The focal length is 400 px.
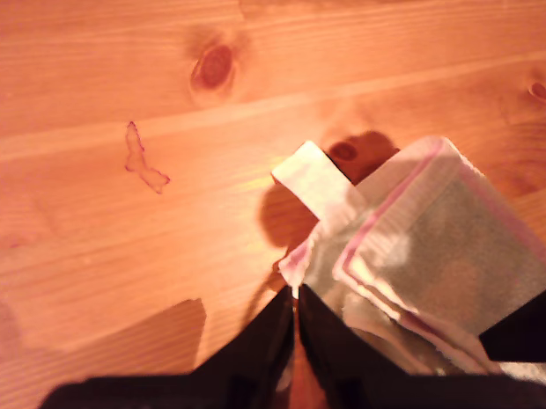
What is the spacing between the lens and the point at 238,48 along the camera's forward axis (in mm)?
221

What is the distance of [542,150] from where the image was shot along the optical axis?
0.868 feet

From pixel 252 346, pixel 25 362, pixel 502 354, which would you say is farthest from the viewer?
pixel 25 362

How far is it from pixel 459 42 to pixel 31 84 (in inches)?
9.82

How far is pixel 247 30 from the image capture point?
224 millimetres

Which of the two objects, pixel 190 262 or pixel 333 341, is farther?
pixel 190 262

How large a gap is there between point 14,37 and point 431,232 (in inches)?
8.61

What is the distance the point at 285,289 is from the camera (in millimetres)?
125

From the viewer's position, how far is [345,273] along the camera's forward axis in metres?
0.174

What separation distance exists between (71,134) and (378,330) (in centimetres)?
16.9

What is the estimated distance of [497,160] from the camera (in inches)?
9.99

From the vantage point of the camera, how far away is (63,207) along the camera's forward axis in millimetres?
187

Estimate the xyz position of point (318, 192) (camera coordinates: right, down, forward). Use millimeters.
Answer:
(25, -7, 215)

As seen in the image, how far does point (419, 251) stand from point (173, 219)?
12.0cm

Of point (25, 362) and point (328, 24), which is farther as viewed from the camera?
point (328, 24)

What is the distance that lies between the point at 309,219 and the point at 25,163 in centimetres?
13.8

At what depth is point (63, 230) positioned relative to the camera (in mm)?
185

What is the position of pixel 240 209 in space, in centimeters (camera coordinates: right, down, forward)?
(-1.7, 0.3, 20.7)

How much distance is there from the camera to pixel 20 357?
6.80 inches

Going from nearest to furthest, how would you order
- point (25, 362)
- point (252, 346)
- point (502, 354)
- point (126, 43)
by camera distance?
1. point (252, 346)
2. point (502, 354)
3. point (25, 362)
4. point (126, 43)

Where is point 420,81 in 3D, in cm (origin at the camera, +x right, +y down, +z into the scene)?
(9.2, -7.7, 24.8)

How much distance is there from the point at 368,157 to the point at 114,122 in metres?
0.137
